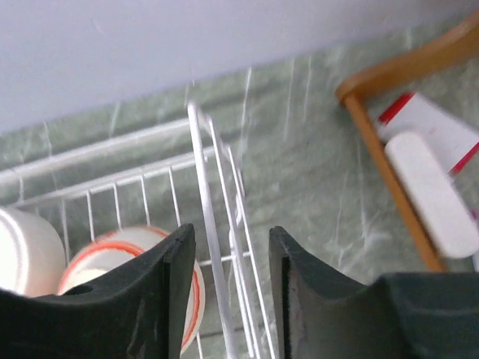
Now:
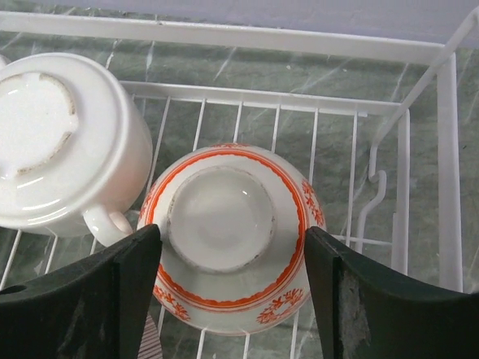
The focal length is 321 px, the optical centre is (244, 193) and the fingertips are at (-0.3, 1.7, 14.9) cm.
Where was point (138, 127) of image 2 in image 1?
[42, 233]
